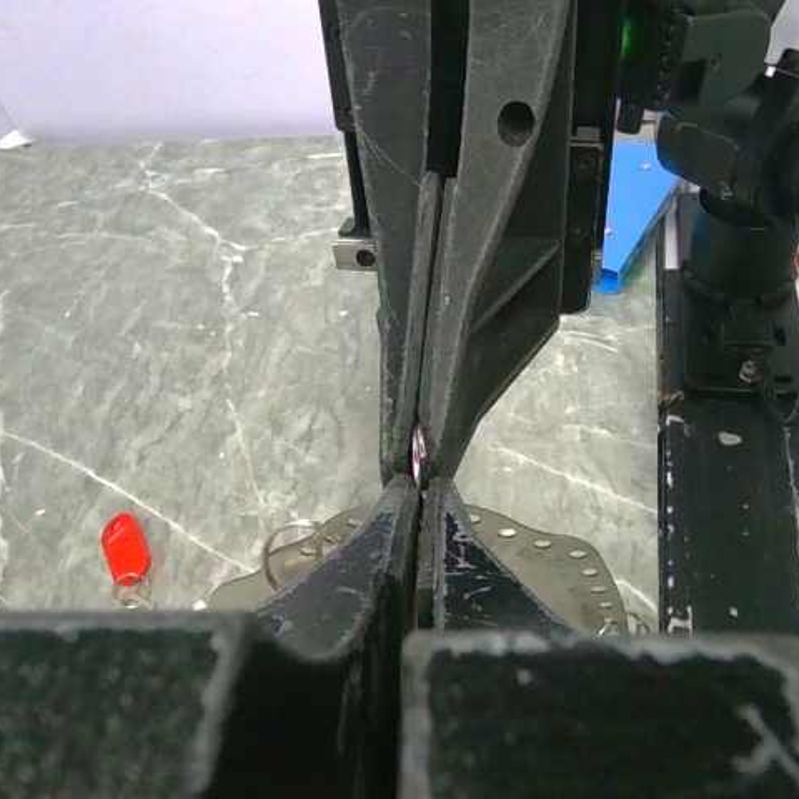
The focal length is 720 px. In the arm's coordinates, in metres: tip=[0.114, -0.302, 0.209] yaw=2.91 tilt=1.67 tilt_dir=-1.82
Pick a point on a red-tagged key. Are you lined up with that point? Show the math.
Red-tagged key: at (122, 540)
Going straight down, the gripper lands at: (506, 787)
Offset right in the picture ≈ -0.203 m
Offset up in the picture ≈ 0.127 m
Picture right, in the arm's axes = (cos(yaw), sin(yaw)) = (cos(2.91), sin(2.91)) = (-0.973, 0.230)
Picture up, in the arm's axes = (-sin(yaw), cos(yaw)) = (-0.230, -0.973)
Move = offset right * picture right + offset up * picture up = -0.203 * (-0.973, 0.230) + 0.127 * (-0.230, -0.973) = (0.168, -0.170) m
Goal = tip + move = (0.114, -0.302) + (0.168, -0.170) = (0.282, -0.472) m
Distance to move = sqrt(0.168^2 + (-0.170)^2) = 0.239 m
Lined up (within 0.02 m)? 0.239 >= 0.02, so no
